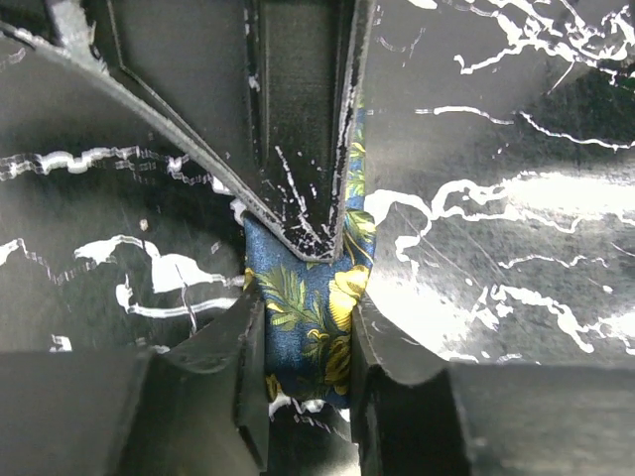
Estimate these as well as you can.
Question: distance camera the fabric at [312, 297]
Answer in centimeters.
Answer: The depth is 11.9 cm.

